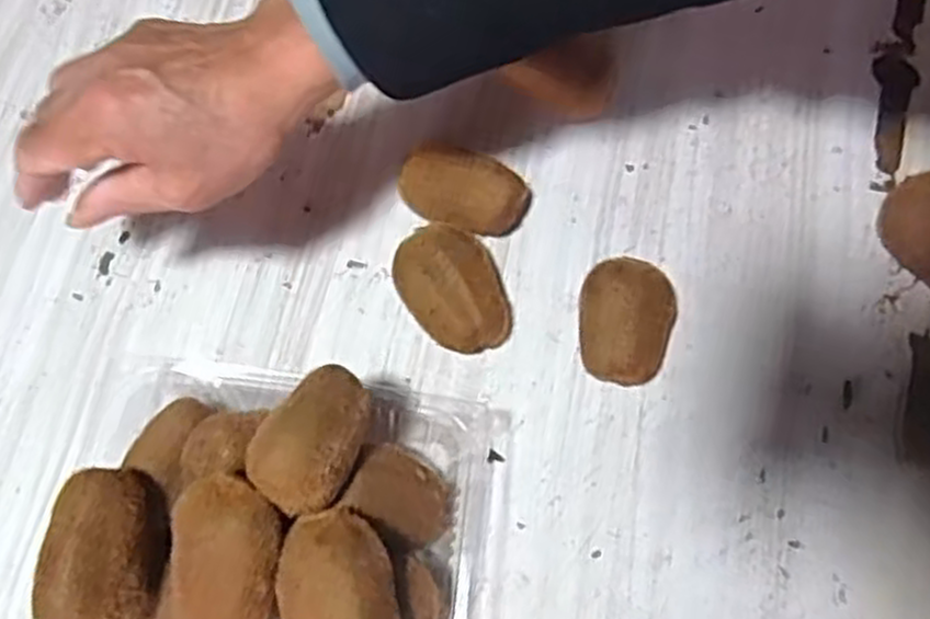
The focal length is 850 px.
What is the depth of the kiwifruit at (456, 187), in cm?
50.3
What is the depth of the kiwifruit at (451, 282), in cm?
48.7
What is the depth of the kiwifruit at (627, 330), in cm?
47.6
